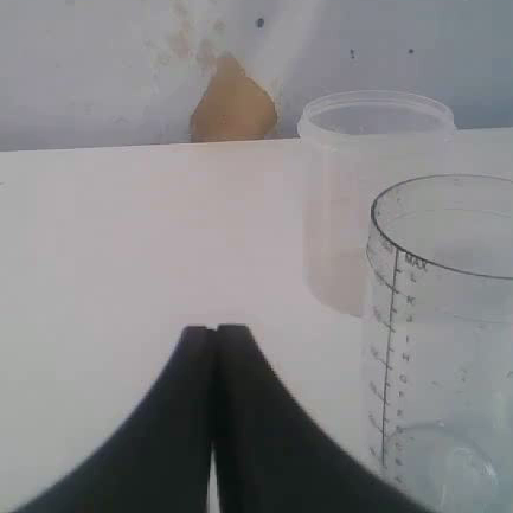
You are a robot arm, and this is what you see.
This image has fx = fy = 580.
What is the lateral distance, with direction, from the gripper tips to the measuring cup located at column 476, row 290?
Right: 92 mm
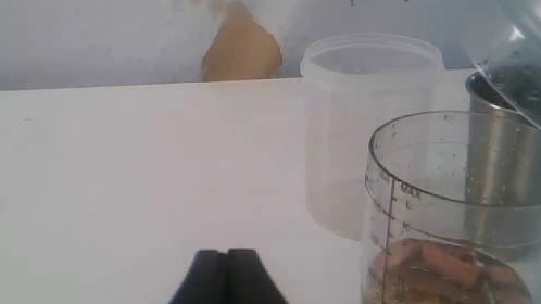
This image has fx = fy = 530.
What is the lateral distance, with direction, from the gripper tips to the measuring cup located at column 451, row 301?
Right: 106 mm
